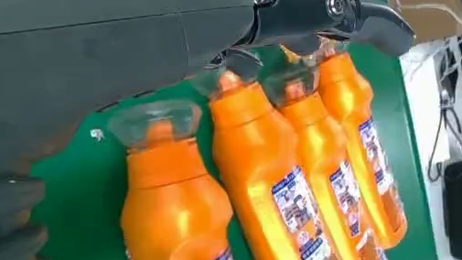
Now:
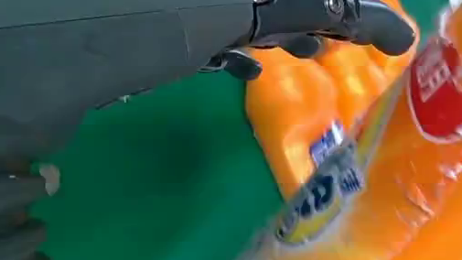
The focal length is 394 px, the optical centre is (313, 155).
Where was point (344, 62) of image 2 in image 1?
[304, 114]
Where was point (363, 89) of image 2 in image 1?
[321, 139]
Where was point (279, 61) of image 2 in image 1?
[244, 110]
